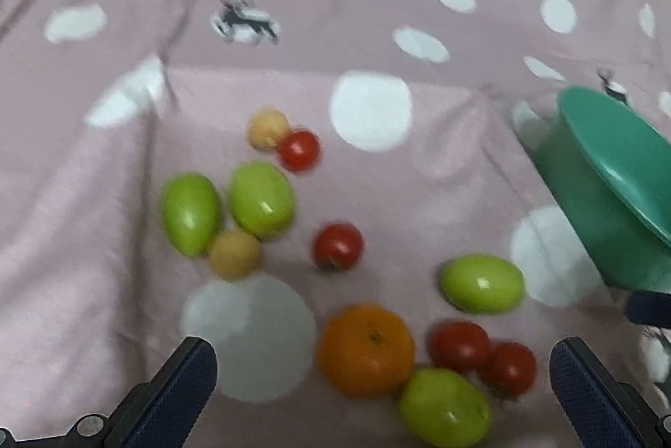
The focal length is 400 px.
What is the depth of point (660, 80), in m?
0.625
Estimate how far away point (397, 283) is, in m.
0.231
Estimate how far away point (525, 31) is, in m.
0.577
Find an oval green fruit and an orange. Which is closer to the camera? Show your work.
Oval green fruit: pixel (473, 282), depth ≈ 21.6 cm
Orange: pixel (364, 355), depth ≈ 16.5 cm
Comparison: 16.5 < 21.6
Closer to the camera: orange
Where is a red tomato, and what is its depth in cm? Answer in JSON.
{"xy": [458, 347], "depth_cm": 19.5}
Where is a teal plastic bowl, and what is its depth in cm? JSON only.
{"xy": [646, 221], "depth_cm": 21.7}
